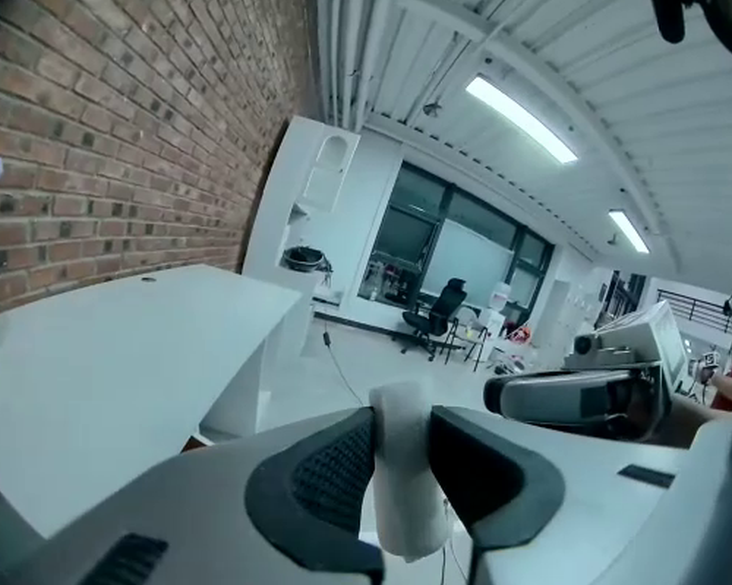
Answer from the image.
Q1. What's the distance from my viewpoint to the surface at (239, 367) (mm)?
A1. It's 461 mm away.

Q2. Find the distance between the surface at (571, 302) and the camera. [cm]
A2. Around 317.9 cm.

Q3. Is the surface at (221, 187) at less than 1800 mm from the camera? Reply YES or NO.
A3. YES

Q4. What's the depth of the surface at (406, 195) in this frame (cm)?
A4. Depth: 334.8 cm.

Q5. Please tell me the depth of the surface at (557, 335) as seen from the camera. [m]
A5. Approximately 3.261 m.

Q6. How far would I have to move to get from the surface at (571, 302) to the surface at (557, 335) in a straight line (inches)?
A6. Close to 28.9 in.

